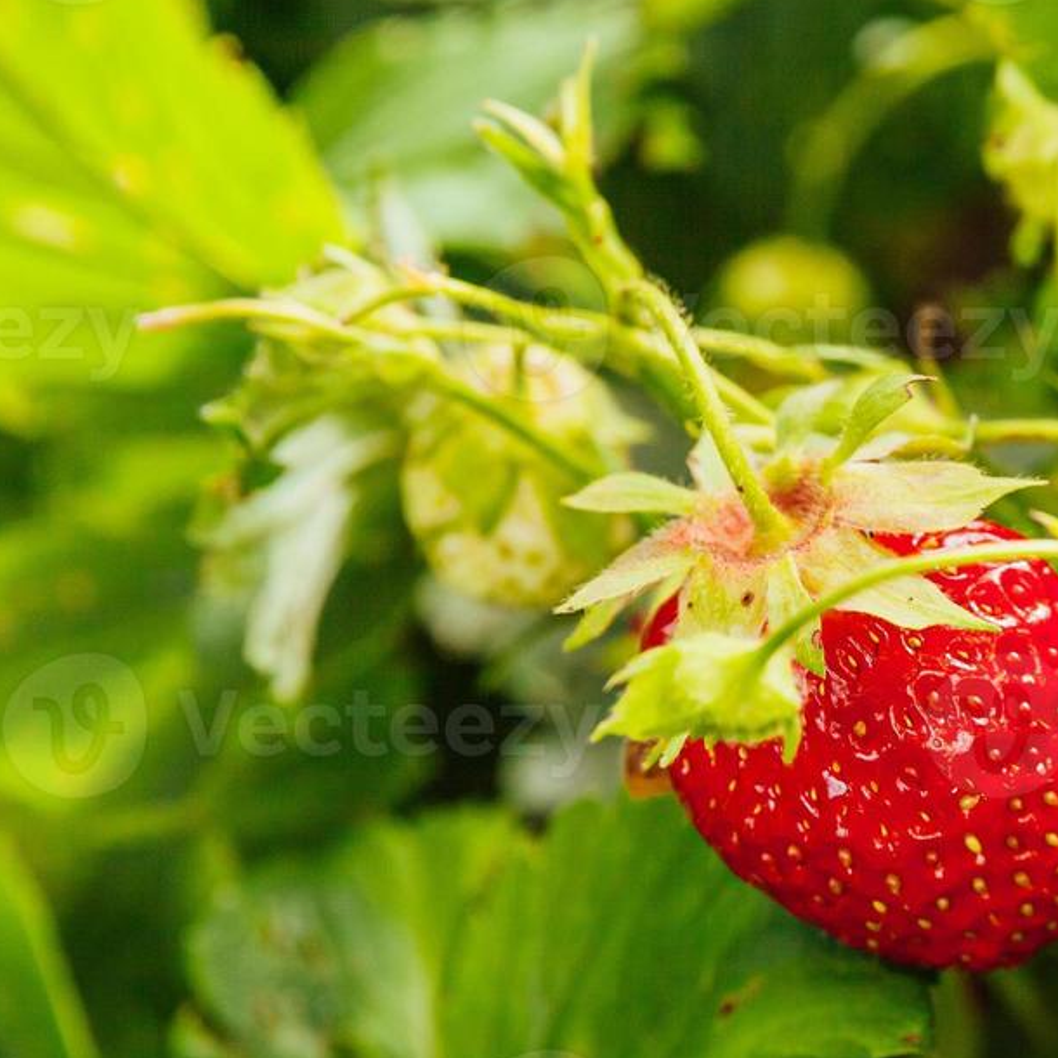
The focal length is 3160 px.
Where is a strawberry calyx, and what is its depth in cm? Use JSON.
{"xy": [776, 566], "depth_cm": 19.8}
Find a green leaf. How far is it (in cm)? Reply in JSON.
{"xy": [542, 1027], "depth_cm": 23.9}
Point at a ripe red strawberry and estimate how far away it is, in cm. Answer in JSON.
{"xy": [927, 777], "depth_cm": 20.5}
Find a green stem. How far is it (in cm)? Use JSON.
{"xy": [1018, 555], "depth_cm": 19.3}
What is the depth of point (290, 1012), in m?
0.266
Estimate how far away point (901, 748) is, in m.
0.205
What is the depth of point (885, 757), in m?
0.206
